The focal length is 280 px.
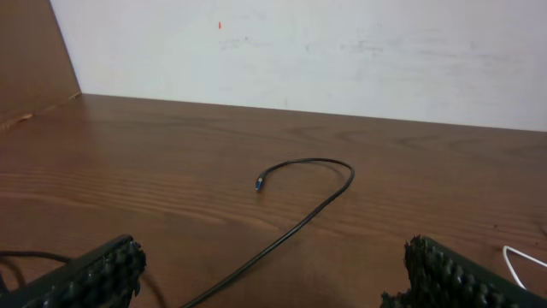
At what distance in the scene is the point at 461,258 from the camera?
0.08m

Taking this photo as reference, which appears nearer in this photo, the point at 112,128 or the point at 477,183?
the point at 477,183

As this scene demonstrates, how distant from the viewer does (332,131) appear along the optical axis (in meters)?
0.54

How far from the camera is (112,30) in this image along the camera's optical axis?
0.57 m

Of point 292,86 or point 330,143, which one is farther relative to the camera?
point 292,86

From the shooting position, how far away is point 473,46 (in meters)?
0.51

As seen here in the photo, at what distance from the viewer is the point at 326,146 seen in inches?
19.13

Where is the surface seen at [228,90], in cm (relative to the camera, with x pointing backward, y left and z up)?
(-61.1, 10.3, 14.1)

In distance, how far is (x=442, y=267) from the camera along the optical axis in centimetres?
7.8

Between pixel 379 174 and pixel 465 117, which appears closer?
pixel 379 174

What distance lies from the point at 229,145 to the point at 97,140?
22.7 cm

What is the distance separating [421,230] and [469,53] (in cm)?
39.2

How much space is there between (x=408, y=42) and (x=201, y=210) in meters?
0.48

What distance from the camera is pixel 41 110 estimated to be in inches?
22.09

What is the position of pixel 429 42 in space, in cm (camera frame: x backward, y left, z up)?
(-51.7, -28.9, 21.0)

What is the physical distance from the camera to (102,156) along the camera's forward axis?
432 mm

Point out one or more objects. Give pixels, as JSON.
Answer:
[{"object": "black cable", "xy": [325, 203]}]

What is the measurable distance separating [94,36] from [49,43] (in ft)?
0.28
